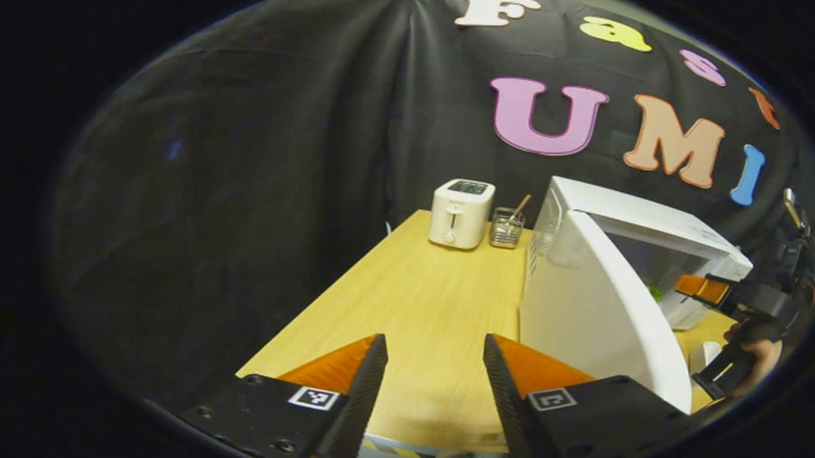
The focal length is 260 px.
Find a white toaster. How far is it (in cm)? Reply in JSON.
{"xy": [461, 201], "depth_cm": 54.9}
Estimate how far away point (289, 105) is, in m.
0.399
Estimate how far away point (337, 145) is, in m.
0.560
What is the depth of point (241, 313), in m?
0.425
